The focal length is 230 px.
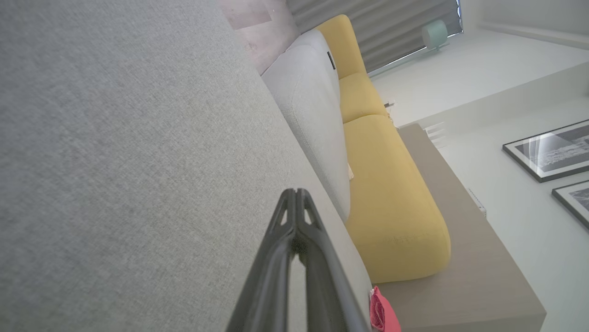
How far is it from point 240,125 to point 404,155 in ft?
3.721

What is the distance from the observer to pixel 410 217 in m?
0.850

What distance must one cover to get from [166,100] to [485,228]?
1.294 m

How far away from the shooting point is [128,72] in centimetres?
15.4

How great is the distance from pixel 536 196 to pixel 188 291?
1.813m

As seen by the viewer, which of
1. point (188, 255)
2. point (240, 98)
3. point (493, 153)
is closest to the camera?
point (188, 255)

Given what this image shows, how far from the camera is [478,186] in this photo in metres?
1.447

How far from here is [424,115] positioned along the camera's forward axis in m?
1.881

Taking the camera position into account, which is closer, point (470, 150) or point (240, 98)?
point (240, 98)

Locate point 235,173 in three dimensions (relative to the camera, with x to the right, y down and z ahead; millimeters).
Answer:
(-59, -2, 224)

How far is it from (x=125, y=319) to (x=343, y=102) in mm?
2113

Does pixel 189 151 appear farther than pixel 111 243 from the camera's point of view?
Yes

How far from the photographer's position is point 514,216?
120.3cm

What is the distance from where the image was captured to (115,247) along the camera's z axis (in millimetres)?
121

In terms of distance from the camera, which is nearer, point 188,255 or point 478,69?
point 188,255

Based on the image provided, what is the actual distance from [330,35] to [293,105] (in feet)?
7.615

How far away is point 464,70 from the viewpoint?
216.6cm

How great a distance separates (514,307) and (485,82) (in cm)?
187.2

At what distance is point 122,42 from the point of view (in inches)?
6.13

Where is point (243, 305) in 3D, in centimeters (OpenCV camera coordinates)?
(-1.3, 3.2, 5.5)

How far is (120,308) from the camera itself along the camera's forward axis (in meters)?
0.116

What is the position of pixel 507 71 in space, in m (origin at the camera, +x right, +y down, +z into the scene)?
(1.813, -0.884, 1.812)

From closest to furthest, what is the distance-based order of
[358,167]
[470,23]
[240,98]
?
[240,98]
[358,167]
[470,23]
